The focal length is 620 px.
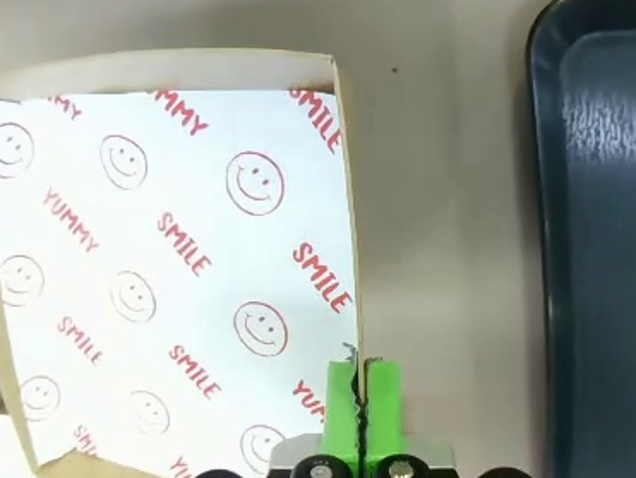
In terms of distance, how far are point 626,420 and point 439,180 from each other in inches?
6.97

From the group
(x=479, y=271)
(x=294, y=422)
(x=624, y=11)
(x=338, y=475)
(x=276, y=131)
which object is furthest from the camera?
(x=479, y=271)

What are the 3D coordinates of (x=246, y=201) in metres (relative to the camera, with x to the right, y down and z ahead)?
(-0.018, -0.009, 0.155)

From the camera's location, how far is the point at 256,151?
0.151 m

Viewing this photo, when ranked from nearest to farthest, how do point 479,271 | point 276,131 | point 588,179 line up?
point 276,131
point 588,179
point 479,271

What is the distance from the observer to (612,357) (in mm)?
306

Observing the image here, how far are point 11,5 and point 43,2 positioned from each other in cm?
2.5

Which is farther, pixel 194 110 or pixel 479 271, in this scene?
pixel 479 271

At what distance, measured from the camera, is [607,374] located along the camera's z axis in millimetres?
310

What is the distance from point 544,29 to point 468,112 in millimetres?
58

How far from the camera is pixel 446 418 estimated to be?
0.341m

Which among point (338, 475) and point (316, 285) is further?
point (316, 285)

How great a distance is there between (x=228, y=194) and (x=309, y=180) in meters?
0.022

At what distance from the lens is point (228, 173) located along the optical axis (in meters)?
0.154

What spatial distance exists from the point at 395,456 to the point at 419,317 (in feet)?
0.731

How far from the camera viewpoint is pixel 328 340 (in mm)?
160

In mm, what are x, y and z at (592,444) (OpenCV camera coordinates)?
(158, 120, 323)

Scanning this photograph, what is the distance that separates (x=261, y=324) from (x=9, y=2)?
0.278 m

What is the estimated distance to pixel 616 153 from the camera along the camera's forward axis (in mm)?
277

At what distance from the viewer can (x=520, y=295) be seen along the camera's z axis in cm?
31.1

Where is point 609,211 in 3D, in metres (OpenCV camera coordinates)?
(0.144, -0.013, 0.285)

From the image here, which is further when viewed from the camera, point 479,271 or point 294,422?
point 479,271

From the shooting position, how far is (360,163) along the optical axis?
307mm
